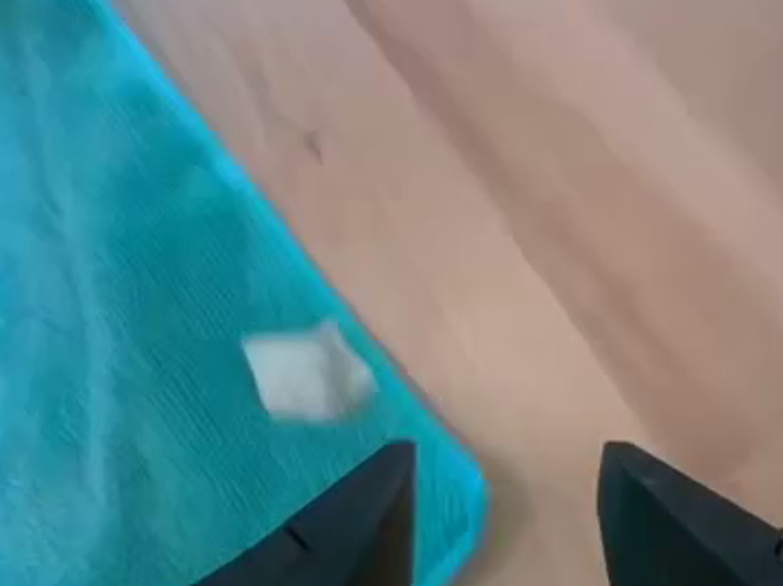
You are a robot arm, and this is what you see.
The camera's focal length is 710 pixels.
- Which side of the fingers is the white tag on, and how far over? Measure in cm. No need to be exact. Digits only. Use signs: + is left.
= 5
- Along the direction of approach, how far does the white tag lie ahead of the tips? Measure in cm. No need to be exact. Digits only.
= 7
